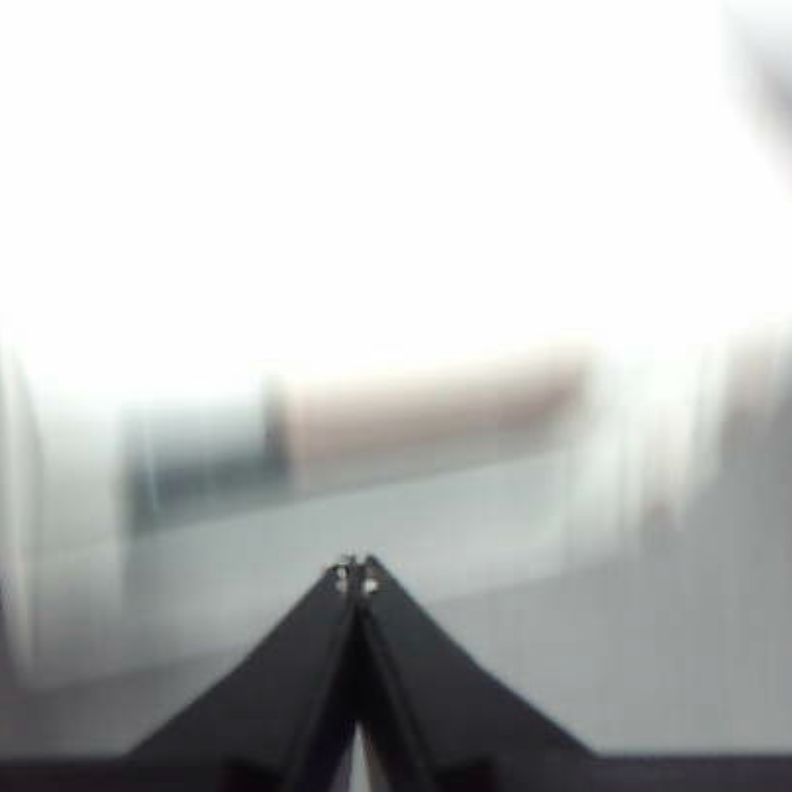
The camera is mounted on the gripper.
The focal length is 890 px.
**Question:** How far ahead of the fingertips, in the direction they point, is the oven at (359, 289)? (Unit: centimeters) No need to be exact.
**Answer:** 20

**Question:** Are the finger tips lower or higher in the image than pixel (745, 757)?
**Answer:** higher

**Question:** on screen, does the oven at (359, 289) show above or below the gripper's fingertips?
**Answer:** above

